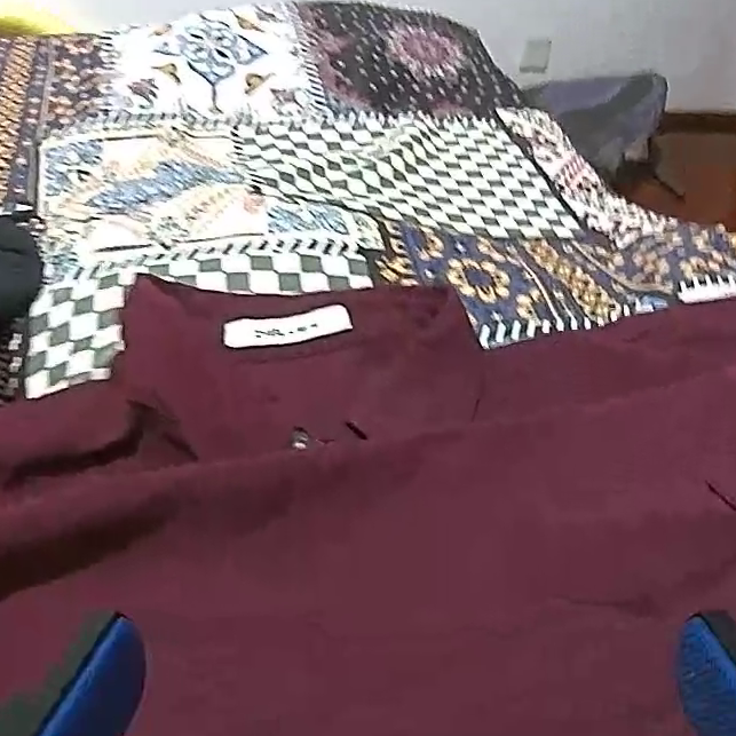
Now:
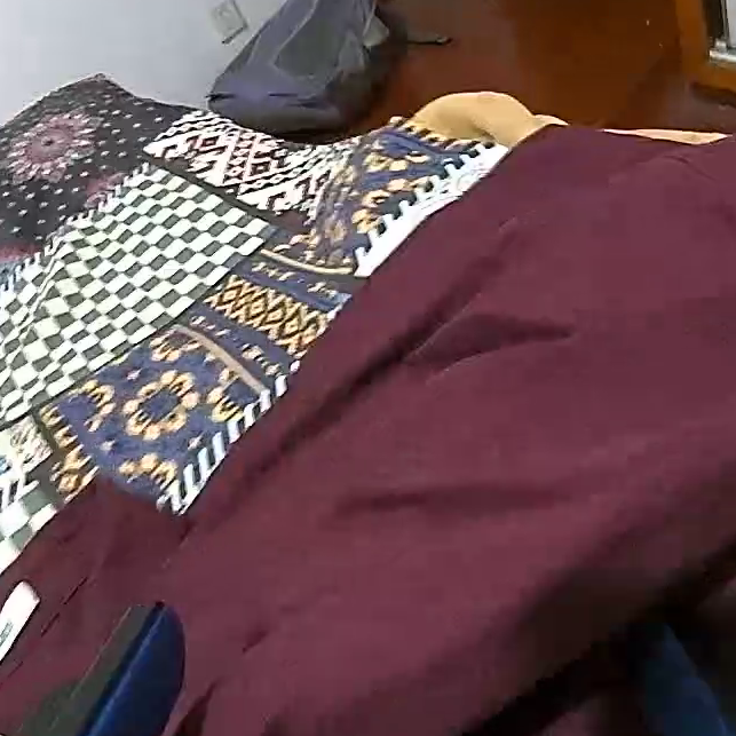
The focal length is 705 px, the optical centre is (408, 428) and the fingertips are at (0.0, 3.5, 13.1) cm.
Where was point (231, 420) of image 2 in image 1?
[532, 322]
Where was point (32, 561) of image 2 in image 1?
[360, 300]
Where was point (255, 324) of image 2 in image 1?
[561, 280]
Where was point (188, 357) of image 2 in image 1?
[508, 265]
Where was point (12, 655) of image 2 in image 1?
[302, 346]
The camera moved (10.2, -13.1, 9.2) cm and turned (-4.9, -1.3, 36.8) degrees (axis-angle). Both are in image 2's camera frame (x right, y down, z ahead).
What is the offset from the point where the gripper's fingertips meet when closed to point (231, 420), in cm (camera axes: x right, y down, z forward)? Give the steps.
Match in image 1: (532, 322)
Lens distortion: small
Corrected for the turn = (532, 322) rotated by (4.9, 1.3, -36.8) degrees = (441, 203)
Shift in y = 203 − 420 = -217 px
Pixels from centre = 203 − 428 = -225 px
Depth = (focal length × move down − pixels from centre × move ahead) / shift = (705 × (-13.1) − (-225) × 9.2) / (-217) = (-9235.5 − (-2070)) / (-217) = -7165.5 / (-217) = 33.0 cm
Right of the camera ≈ -8.5 cm
Down from the camera ≈ -0.4 cm
Offset = (right, down, depth) − fingertips = (-8.5, -0.4, 33.0) − (0.0, 3.5, 13.1) = (-8.5, -3.9, 19.9) cm
Between the fingers? no
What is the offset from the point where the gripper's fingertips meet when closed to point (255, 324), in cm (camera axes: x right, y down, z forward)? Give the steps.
Match in image 1: (561, 280)
Lens distortion: small
Corrected for the turn = (561, 280) rotated by (4.9, 1.3, -36.8) degrees = (439, 149)
Shift in x = 439 − 255 = 184 px
Pixels from centre = 439 − 408 = 31 px
Depth = (focal length × move right − pixels from centre × move ahead) / shift = (705 × 10.2 − 31 × 9.2) / 184 = (7191 − 285.2) / 184 = 6905.8 / 184 = 37.5 cm
Right of the camera ≈ -8.3 cm
Down from the camera ≈ -5.7 cm
Offset = (right, down, depth) − fingertips = (-8.3, -5.7, 37.5) − (0.0, 3.5, 13.1) = (-8.3, -9.2, 24.4) cm
Between the fingers? no
